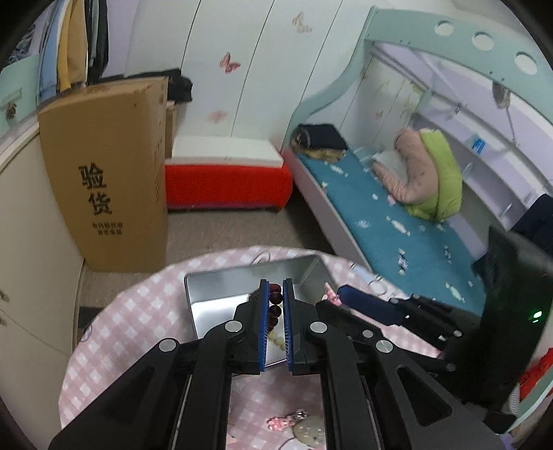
Report the depth value at the open grey metal box at (221, 280). Use inches. Digits only.
=> 7.7
How far is the point at (336, 60) from where the picture was taken, in inches? Digits only.
=> 41.3
distance from camera to the point at (198, 115), in inches? Digits only.
=> 44.4
Depth to the point at (431, 153), please. Use inches. Digits only.
=> 42.1
Along the camera's viewing axis, how much farther is the point at (232, 224) than the bed at (380, 207), in inches? Digits only.
=> 7.7
In this picture, how far from the camera is the point at (408, 71), in inches? Digits only.
=> 44.0
Which sits further from the lens, the point at (291, 342) or the point at (136, 377)?
=> point at (291, 342)
